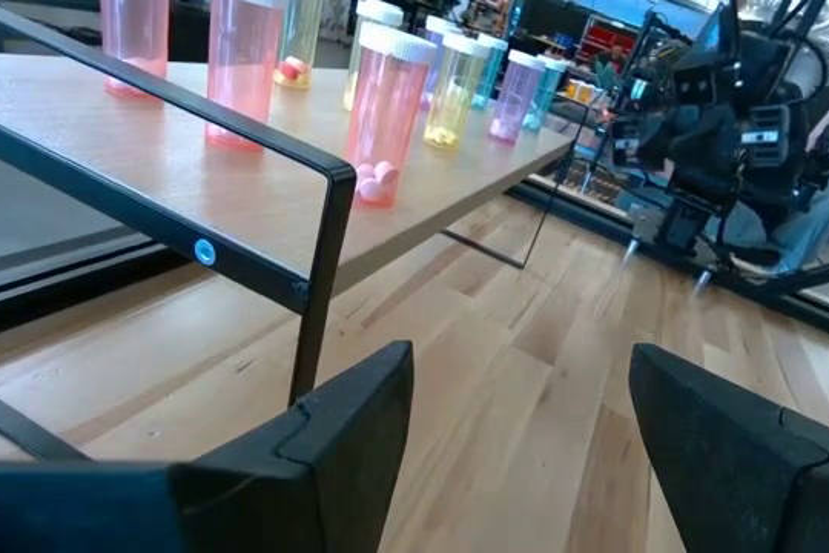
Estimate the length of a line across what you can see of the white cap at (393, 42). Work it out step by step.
Real size ≈ 2.6 cm
Endpoints: (360, 31), (435, 57)
Size in pixels = sqrt((435 - 360)^2 + (57 - 31)^2) = 79 px
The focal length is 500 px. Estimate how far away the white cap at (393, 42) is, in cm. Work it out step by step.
Depth = focal length * real size / size in pixels = 500 * 2.6 / 79 = 16.5 cm
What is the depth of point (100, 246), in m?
0.33
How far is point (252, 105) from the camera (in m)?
0.19
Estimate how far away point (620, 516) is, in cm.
29.8
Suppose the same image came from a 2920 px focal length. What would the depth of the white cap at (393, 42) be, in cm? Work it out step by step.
Depth = focal length * real size / size in pixels = 2920 * 2.6 / 79 = 96.1 cm
